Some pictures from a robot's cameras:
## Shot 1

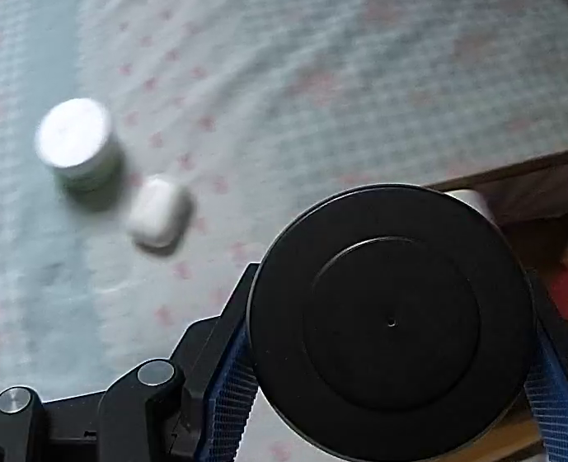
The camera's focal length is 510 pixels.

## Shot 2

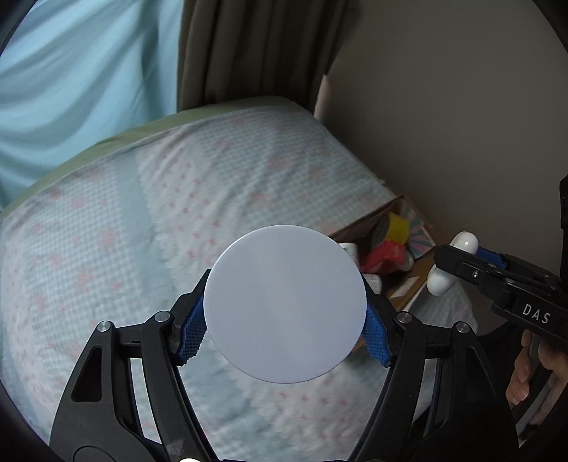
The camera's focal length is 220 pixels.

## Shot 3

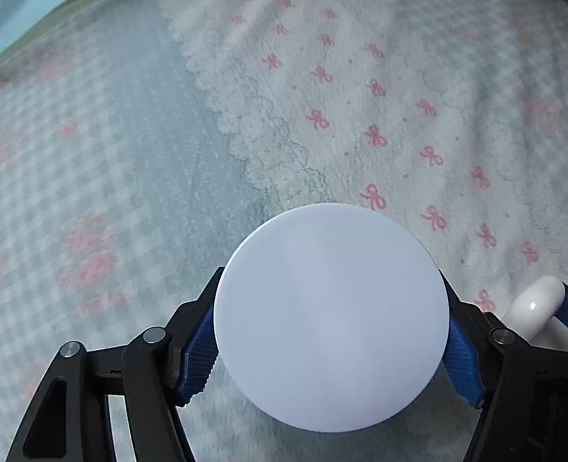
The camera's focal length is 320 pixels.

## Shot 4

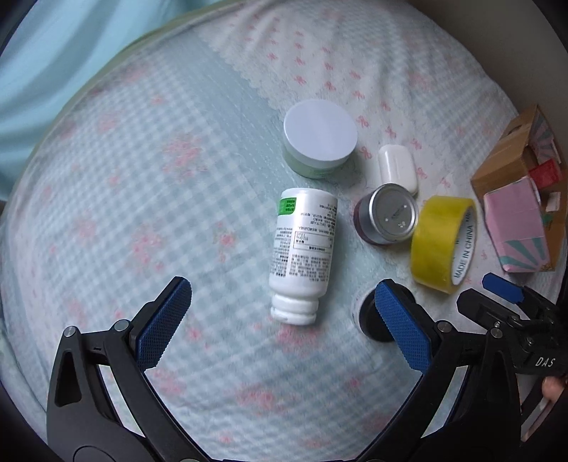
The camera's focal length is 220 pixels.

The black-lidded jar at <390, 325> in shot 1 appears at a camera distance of eight centimetres.
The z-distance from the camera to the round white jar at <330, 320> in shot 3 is eight centimetres.
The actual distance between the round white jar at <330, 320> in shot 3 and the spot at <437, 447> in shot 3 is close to thirteen centimetres.
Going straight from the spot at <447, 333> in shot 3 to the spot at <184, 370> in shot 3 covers seven centimetres.
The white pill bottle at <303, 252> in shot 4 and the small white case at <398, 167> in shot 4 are fourteen centimetres apart.
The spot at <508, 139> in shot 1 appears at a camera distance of forty-three centimetres.
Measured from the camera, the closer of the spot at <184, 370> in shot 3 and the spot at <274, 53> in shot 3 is the spot at <184, 370> in shot 3.
